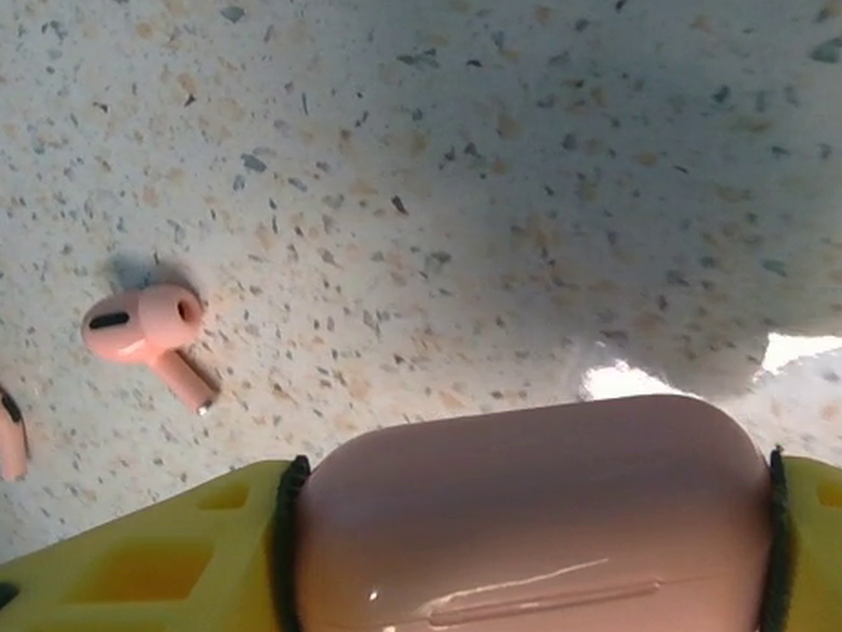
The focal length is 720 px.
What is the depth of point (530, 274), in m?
0.122
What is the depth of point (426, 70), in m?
0.113
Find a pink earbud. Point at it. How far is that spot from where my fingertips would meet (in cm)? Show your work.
Where the fingertips would meet: at (533, 506), depth ~ 9.3 cm
Pink earbud: at (132, 326), depth ~ 14.2 cm
Forward = object depth - fingertip depth = 14.2 - 9.3 = 4.9 cm
Right of the fingertips ~ -7.9 cm
Down from the fingertips ~ -1.8 cm
Straight-line distance = sqrt(forward**2 + right**2 + down**2) = sqrt(4.9**2 + (-7.9)**2 + (-1.8)**2) = 9.5 cm
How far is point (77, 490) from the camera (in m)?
0.194
